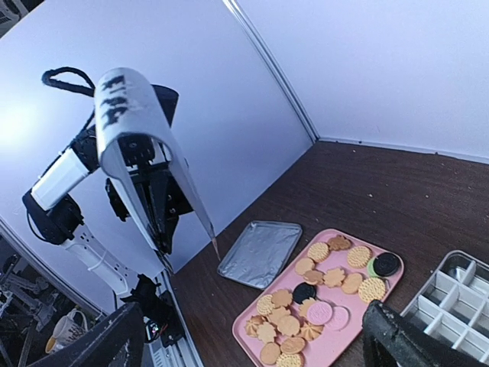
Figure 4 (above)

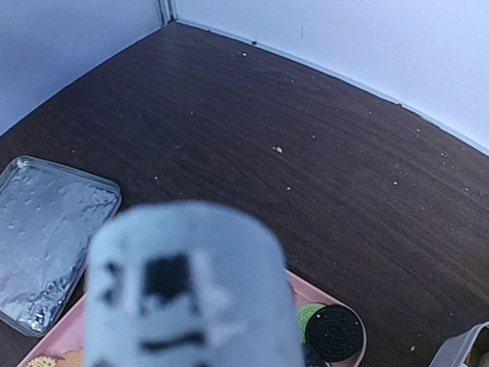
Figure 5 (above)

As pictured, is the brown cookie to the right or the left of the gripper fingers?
left
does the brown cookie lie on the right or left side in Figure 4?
right
